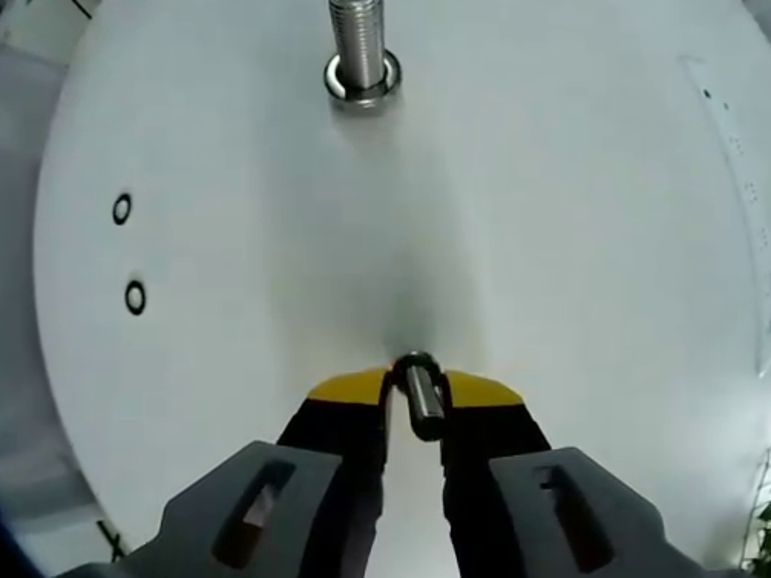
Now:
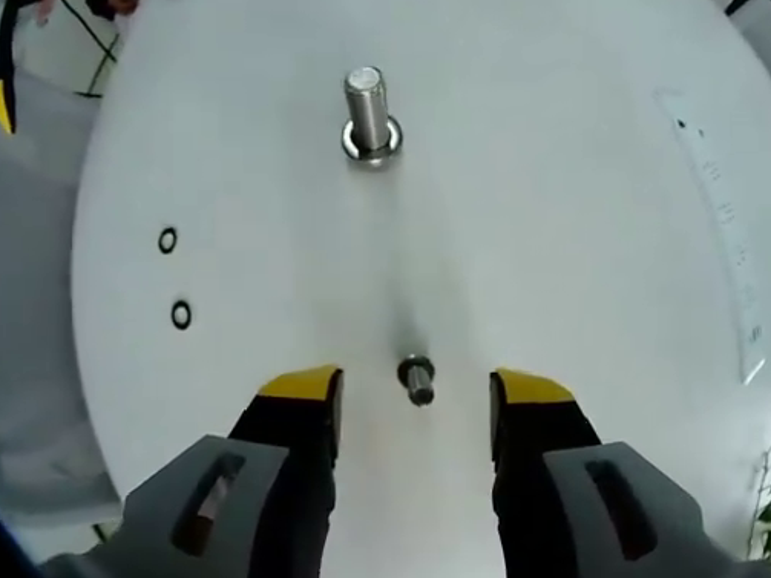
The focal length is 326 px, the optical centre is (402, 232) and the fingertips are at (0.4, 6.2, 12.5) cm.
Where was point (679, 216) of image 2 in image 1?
[707, 192]
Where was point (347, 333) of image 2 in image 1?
[329, 317]
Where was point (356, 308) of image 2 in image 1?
[340, 286]
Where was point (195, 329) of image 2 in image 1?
[151, 314]
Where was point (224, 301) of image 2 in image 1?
[184, 280]
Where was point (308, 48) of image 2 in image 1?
out of view
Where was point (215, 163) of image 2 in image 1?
[179, 116]
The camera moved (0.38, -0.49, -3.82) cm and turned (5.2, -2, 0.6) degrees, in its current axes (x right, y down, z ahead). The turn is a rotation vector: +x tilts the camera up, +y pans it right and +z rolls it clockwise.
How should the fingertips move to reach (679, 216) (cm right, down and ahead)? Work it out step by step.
In image 1: (707, 192)
Lens distortion: too large to triangulate
Depth ≈ 18.7 cm
Right of the camera ≈ 21.7 cm
Down from the camera ≈ -1.2 cm
From the fingertips = (right, down, depth) − fingertips = (21.7, -1.2, 18.7) − (0.4, 6.2, 12.5) = (21.3, -7.4, 6.2) cm
Is that point where the fingertips would close? no
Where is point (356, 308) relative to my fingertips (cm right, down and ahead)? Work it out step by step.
In image 1: (340, 286)
Lens distortion: too large to triangulate
Depth ≈ 17.2 cm
Right of the camera ≈ -2.5 cm
Down from the camera ≈ 4.2 cm
From the fingertips = (right, down, depth) − fingertips = (-2.5, 4.2, 17.2) − (0.4, 6.2, 12.5) = (-2.9, -2.0, 4.7) cm
Is that point where the fingertips would close? no
